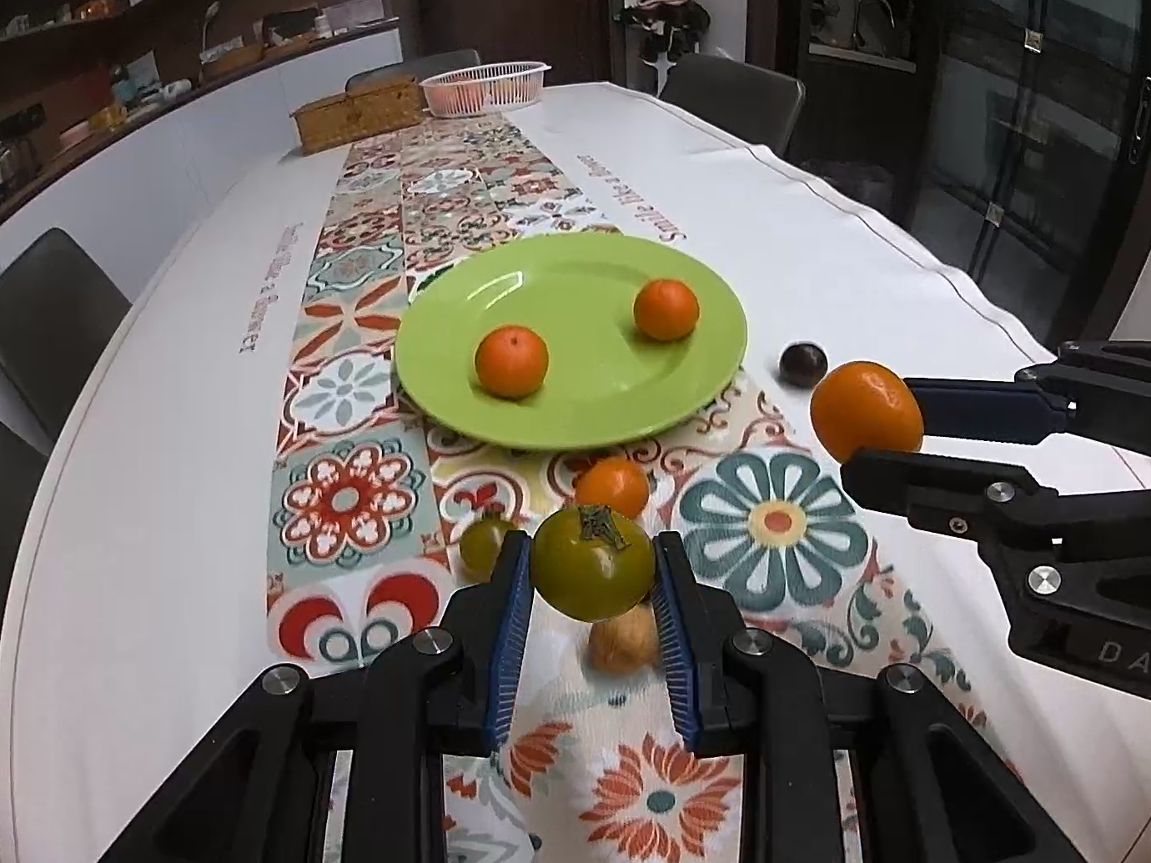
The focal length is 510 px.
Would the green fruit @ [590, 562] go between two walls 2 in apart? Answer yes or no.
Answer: yes
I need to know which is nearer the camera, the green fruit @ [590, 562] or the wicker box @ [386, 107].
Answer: green fruit
